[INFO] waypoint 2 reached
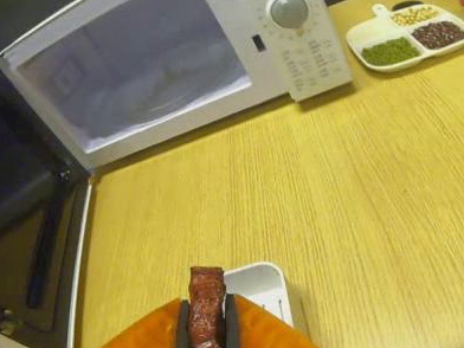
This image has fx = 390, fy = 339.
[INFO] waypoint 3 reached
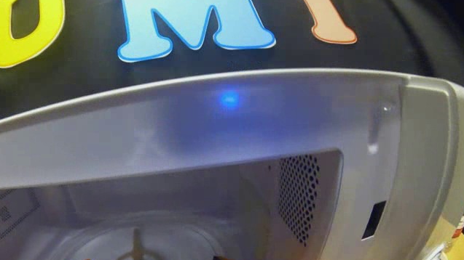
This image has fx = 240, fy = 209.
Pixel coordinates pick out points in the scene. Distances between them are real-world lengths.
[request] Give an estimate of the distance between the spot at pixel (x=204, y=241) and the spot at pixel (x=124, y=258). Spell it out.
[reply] Ten centimetres.
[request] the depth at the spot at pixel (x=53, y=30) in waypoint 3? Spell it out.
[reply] Forty centimetres.
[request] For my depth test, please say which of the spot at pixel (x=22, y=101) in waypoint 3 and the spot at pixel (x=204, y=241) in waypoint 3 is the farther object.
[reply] The spot at pixel (x=22, y=101) in waypoint 3.
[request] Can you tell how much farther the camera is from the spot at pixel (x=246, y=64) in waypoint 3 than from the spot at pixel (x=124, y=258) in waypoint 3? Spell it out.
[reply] Twenty-nine centimetres.
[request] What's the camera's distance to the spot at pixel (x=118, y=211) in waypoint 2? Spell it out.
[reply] Forty-five centimetres.
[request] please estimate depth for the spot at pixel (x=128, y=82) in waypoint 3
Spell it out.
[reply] Forty-five centimetres.
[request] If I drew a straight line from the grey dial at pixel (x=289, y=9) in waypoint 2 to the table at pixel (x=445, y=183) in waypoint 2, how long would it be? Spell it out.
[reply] Twenty-three centimetres.
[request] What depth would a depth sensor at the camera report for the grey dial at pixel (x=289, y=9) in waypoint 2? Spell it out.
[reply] Thirty-four centimetres.
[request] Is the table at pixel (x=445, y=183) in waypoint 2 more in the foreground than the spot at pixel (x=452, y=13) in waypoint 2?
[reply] Yes.
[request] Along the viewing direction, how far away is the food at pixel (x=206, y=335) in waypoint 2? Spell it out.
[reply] Twelve centimetres.
